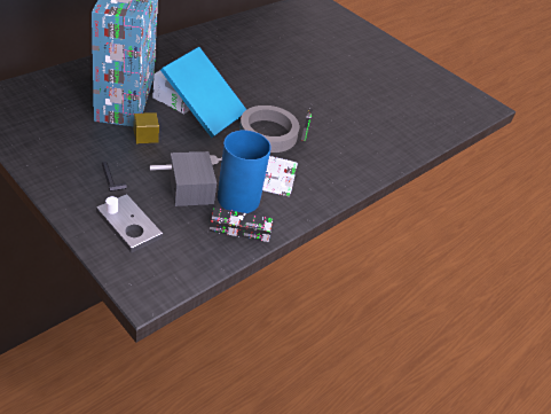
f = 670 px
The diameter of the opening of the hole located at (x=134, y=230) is 0.025 m.
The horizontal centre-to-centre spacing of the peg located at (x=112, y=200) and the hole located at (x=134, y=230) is 0.052 m.
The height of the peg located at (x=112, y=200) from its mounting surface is 0.018 m.
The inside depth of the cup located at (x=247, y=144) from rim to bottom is 0.105 m.
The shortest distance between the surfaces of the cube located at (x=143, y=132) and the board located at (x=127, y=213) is 0.129 m.
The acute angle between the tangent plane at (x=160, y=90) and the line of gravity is 0 deg.
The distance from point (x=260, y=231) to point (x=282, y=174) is 0.155 m.
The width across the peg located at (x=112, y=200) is 0.017 m.
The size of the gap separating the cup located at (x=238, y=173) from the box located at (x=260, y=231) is 0.018 m.
